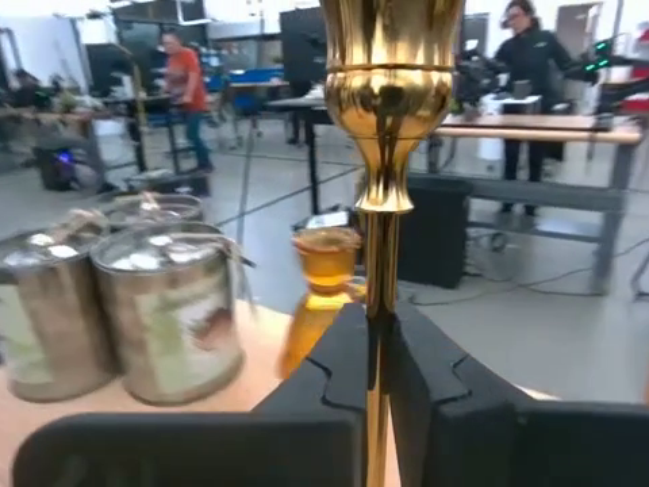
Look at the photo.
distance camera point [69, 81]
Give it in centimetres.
505.9 centimetres.
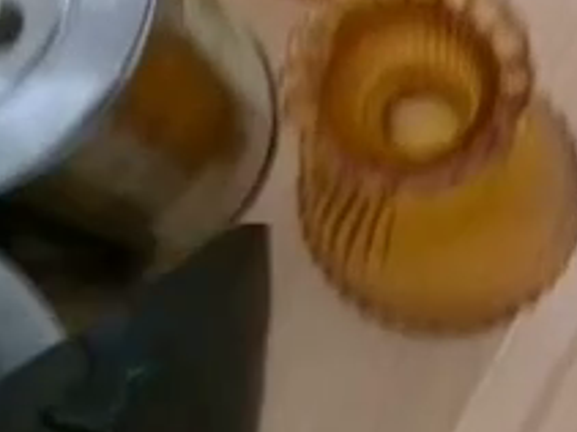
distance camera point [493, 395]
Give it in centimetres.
34.5 centimetres.
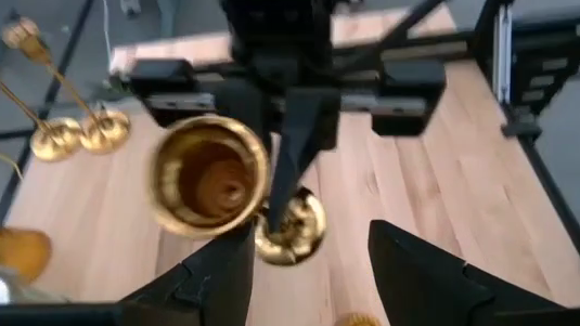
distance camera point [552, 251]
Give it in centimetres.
47.9 centimetres.
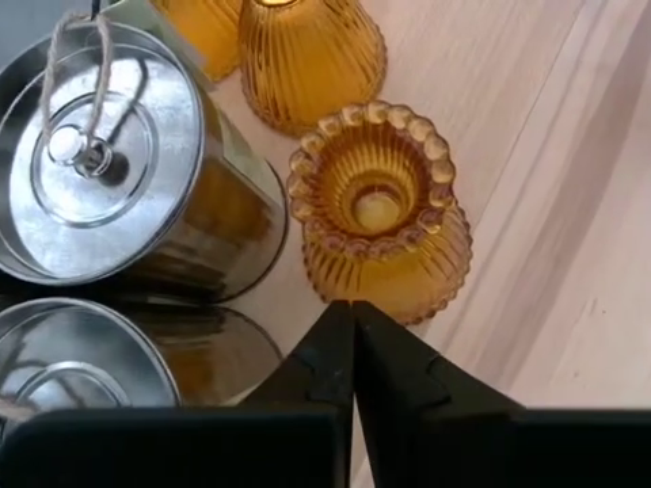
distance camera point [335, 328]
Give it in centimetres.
8.7 centimetres.
